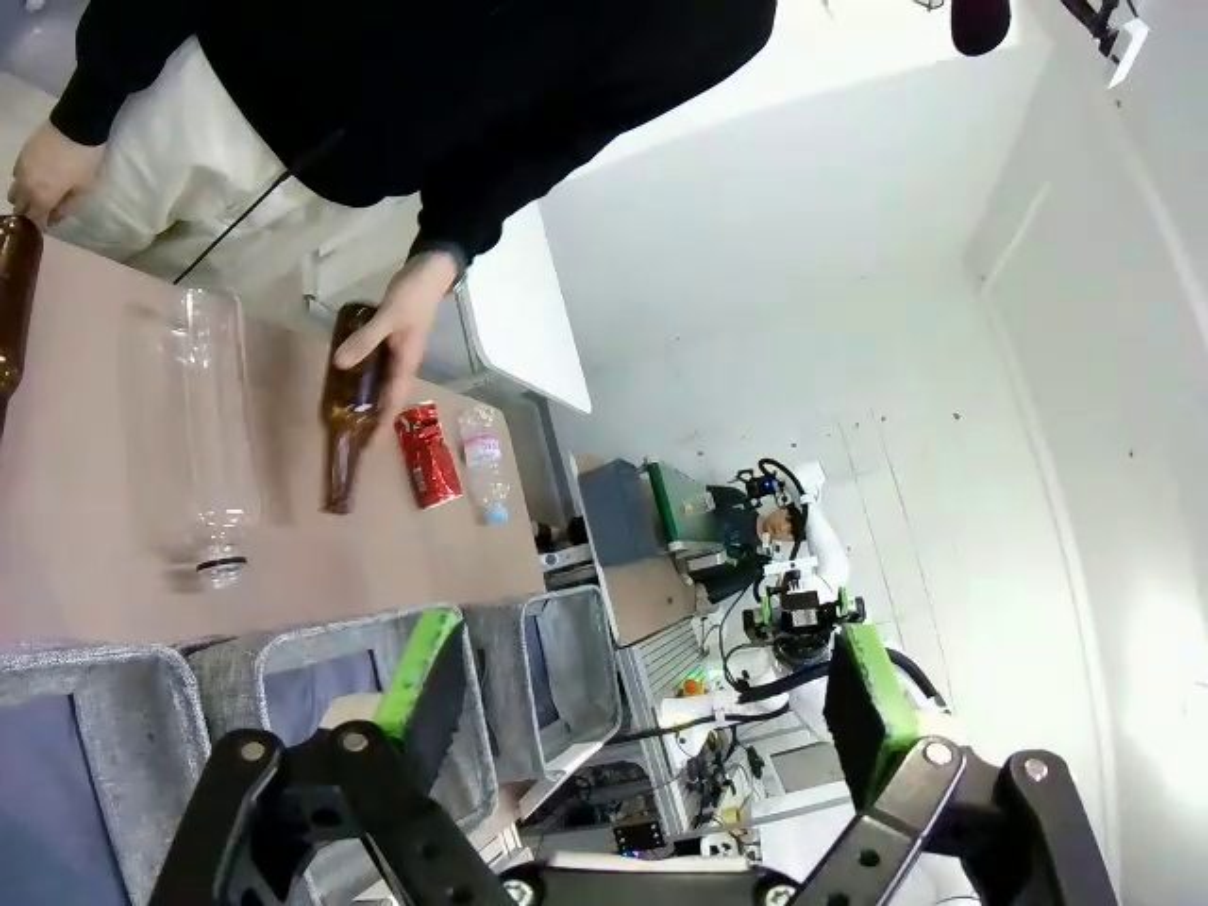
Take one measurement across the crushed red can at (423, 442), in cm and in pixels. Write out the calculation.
Real size ~ 12.4 cm
Endpoints: (412, 406), (442, 503)
Apparent size = sqrt((442 - 412)**2 + (503 - 406)**2) = 102 px
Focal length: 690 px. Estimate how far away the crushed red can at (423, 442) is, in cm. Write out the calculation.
Depth = focal length * real size / apparent size = 690 * 12.4 / 102 = 83.9 cm
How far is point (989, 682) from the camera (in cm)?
322.5
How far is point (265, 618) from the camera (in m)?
0.525
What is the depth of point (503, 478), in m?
1.075
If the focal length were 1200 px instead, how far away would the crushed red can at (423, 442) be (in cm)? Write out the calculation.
Depth = focal length * real size / apparent size = 1200 * 12.4 / 102 = 145.9 cm
